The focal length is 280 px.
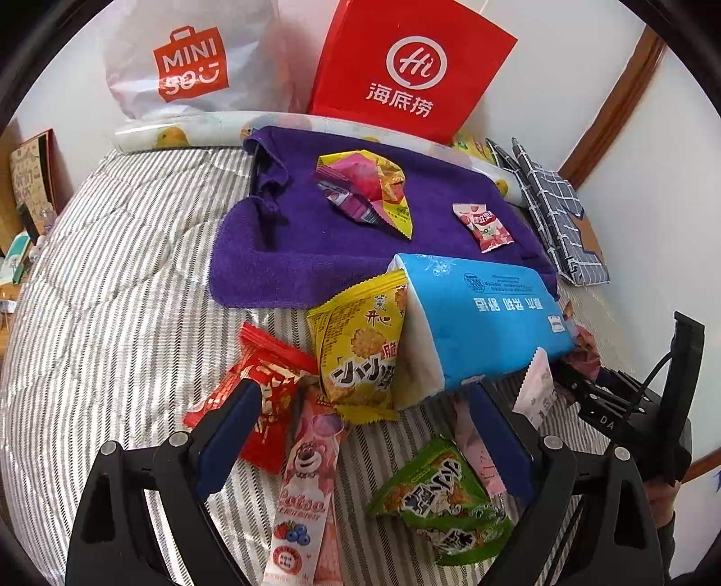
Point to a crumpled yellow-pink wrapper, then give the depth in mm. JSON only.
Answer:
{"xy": [365, 189], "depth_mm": 213}

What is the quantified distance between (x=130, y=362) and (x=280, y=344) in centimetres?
10.3

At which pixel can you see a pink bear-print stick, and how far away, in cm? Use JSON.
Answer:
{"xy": [307, 478], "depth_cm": 10.6}

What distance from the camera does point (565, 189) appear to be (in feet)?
1.591

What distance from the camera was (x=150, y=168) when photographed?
0.694 ft

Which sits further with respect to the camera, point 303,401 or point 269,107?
point 269,107

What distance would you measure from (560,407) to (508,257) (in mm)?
189

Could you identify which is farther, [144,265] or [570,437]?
[570,437]

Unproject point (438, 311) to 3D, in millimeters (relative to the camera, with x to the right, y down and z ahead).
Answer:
(40, 3, 148)

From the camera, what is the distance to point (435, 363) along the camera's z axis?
0.446 feet

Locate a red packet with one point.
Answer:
(266, 388)

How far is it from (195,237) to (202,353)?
0.102 m

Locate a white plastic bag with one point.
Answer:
[189,63]

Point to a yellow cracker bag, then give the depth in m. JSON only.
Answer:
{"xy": [361, 352], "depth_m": 0.136}

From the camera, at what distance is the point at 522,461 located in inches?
2.48

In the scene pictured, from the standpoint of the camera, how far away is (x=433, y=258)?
172 mm

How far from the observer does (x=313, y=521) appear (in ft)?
0.291

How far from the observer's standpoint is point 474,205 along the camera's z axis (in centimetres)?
31.9

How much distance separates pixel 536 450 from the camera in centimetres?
6.3

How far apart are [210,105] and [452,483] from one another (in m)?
0.417

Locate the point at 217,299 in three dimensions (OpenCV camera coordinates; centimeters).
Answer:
(-9.9, -0.5, 16.5)

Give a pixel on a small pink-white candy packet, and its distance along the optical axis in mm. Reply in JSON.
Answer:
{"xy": [485, 226], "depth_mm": 304}

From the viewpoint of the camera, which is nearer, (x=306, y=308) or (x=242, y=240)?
(x=242, y=240)
